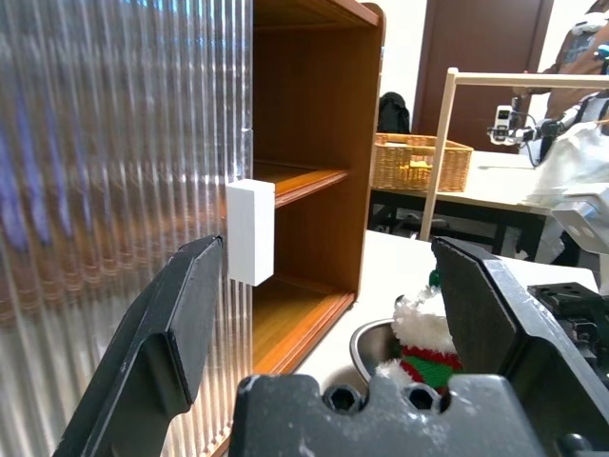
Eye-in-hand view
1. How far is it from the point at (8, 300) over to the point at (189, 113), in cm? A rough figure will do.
10 centimetres
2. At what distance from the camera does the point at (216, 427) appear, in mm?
235 millimetres
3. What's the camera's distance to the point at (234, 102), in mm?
190 millimetres
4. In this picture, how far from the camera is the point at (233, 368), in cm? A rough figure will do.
24 centimetres
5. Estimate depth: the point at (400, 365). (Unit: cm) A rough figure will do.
31 centimetres
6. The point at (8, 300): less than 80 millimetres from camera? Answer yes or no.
no
